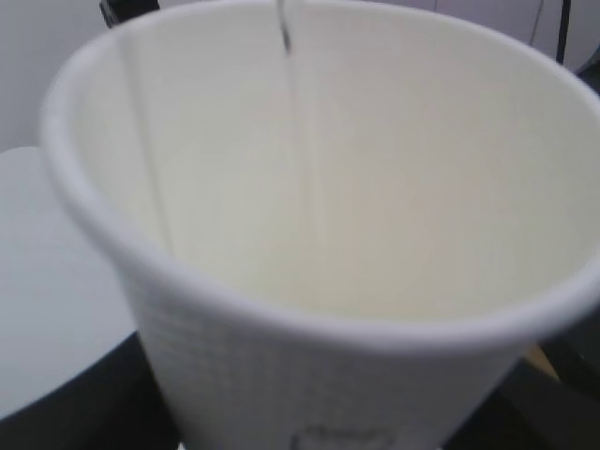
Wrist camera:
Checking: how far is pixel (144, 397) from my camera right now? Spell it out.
Seven centimetres
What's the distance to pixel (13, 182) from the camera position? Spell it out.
Fifty-five centimetres
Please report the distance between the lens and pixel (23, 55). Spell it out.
Fifty-five centimetres
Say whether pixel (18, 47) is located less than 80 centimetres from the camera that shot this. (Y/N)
Y
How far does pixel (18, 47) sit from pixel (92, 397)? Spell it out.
Sixty-one centimetres
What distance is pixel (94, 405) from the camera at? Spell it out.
Six centimetres
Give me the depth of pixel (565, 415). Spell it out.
Six centimetres
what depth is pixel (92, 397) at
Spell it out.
Seven centimetres
